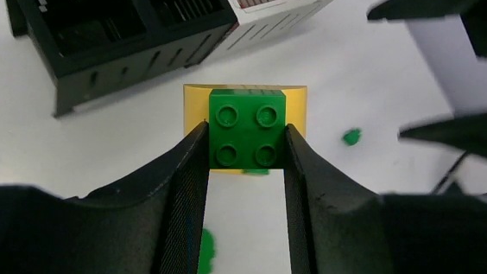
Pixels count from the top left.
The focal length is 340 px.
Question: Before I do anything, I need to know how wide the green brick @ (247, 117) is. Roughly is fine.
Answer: approx. 3 cm

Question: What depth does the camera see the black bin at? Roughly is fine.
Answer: approx. 38 cm

